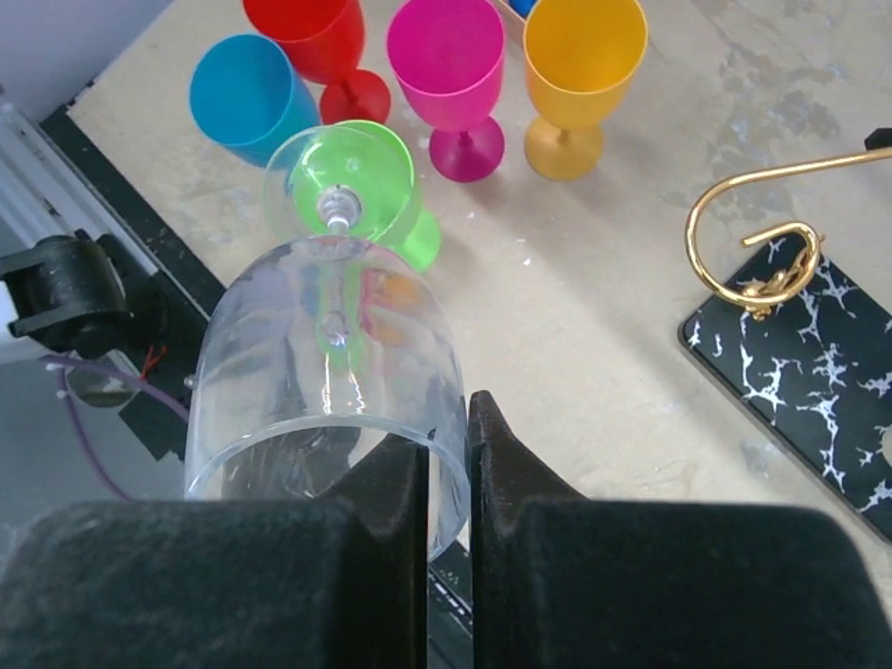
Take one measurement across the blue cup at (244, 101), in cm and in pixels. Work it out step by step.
Real size: about 8.2 cm
Edges: (204, 132), (290, 66)
Size in pixels = sqrt((290 - 204)^2 + (132 - 66)^2) = 108 px
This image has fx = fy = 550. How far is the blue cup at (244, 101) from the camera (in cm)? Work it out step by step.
Depth = focal length * real size / size in pixels = 550 * 8.2 / 108 = 41.8 cm
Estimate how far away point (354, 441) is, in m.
0.147
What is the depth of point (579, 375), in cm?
51.1
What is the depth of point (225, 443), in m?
0.105
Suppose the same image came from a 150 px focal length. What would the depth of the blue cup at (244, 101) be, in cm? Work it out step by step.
Depth = focal length * real size / size in pixels = 150 * 8.2 / 108 = 11.4 cm
